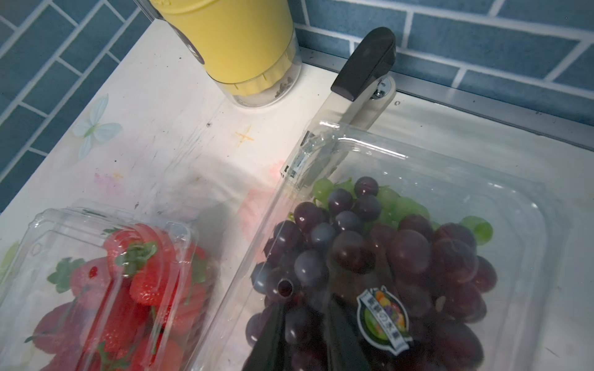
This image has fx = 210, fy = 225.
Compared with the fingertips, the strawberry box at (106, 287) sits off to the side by 15.0 cm left.
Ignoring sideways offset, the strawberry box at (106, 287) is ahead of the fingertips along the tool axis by 4.9 cm.
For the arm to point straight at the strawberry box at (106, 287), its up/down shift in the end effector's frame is 4.5 cm down.
